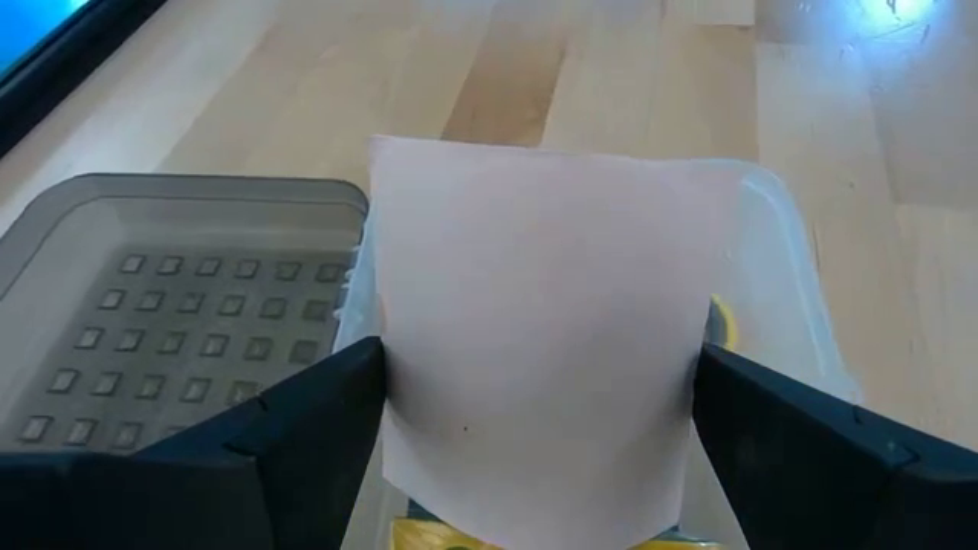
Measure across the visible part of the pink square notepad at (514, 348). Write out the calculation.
True span ~ 6.4 cm
Edge pixels: (380, 337), (694, 363)
Apparent span = sqrt((694 - 380)**2 + (363 - 337)**2) = 315 px
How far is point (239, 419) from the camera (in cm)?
6.8
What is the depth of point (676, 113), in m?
0.225
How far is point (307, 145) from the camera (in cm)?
24.4
